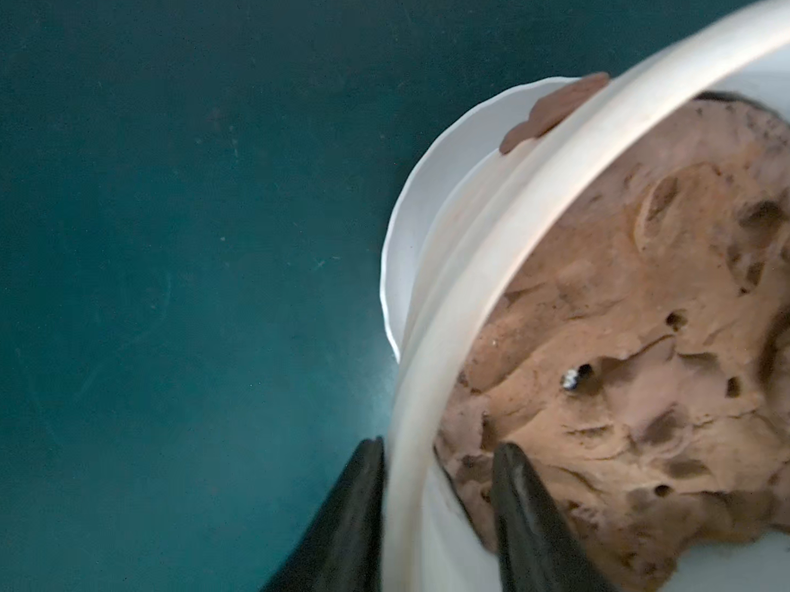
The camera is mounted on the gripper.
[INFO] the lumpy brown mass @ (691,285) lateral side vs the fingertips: Right.
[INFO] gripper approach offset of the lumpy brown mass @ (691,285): 3.3 cm.
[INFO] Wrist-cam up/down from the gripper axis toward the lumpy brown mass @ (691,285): Up.
